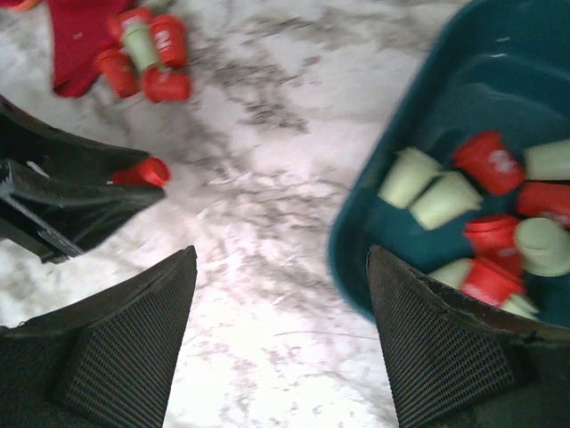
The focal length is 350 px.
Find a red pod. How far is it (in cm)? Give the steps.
Location: (484, 156)
Endpoints: (471, 139), (504, 193)
Span in the image = √((504 − 471)² + (193 − 139)²) = 63 px
Real span ≈ 4.6 cm
Depth = focal length × real span / span in the image = 350 × 4.6 / 63 = 25.6 cm
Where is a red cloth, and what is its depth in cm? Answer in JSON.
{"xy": [82, 37], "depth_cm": 40.8}
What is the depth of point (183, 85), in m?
0.348
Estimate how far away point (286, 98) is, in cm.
33.7
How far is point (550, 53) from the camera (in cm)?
25.7
